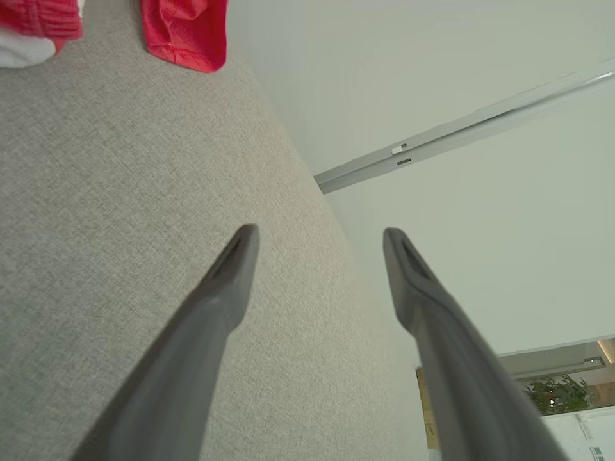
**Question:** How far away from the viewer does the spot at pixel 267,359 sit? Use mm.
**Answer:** Roughly 222 mm.

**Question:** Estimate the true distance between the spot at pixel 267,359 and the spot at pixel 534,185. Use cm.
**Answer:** Roughly 76 cm.

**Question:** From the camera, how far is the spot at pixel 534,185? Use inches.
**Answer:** About 28 in.

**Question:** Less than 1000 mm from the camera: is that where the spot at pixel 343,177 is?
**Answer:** Yes

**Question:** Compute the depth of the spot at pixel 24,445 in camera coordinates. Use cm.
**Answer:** Roughly 10 cm from the viewpoint.

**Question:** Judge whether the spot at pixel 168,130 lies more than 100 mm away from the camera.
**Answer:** Yes

